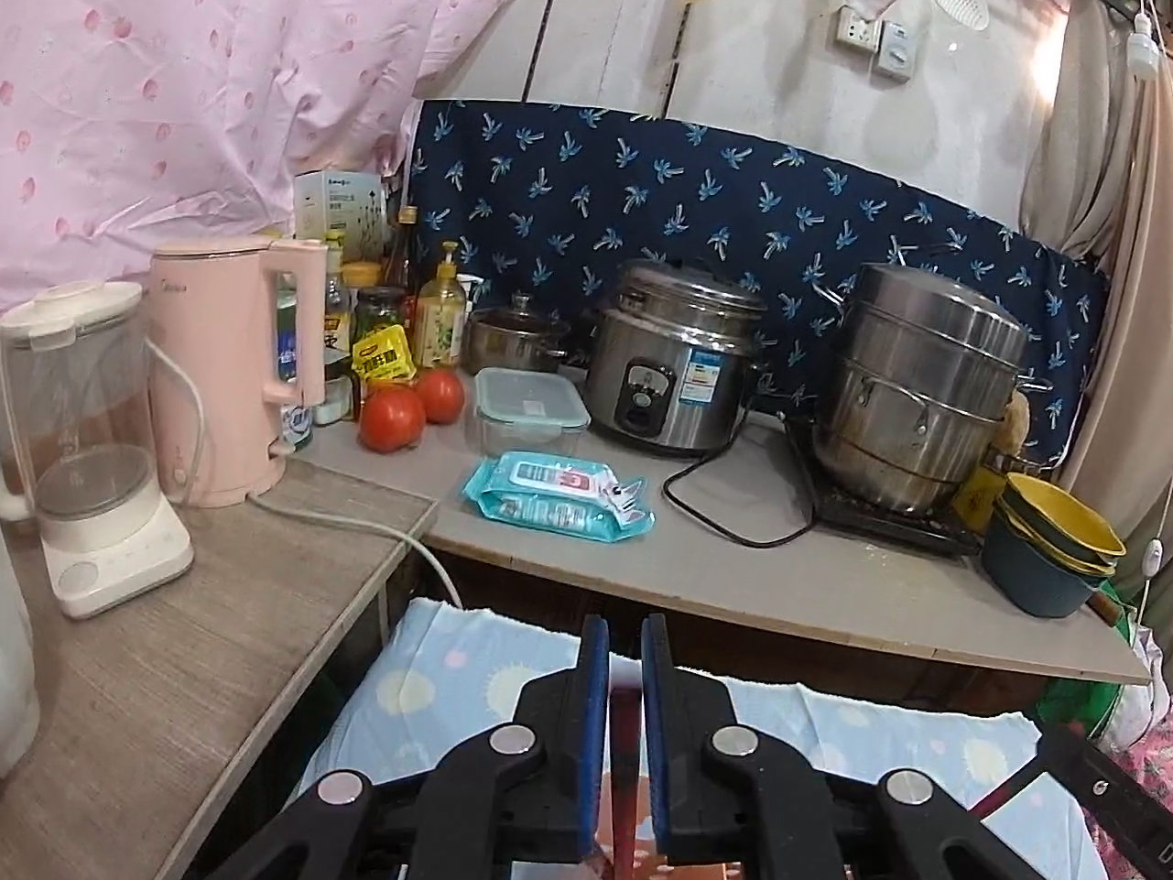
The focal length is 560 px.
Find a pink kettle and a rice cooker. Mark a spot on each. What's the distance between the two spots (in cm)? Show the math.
Pink kettle: at (212, 292), depth: about 35.7 cm
Rice cooker: at (670, 374), depth: about 75.5 cm
Gap across the image: about 40.6 cm
Depth gap = 75.5 - 35.7 = 39.8 cm
Distance = sqrt(gap across the image^2 + depth gap^2) = sqrt(40.6^2 + 39.8^2) = 56.9 cm
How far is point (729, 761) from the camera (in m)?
0.08
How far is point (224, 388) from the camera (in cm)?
40.2
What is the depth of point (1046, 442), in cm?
88.4
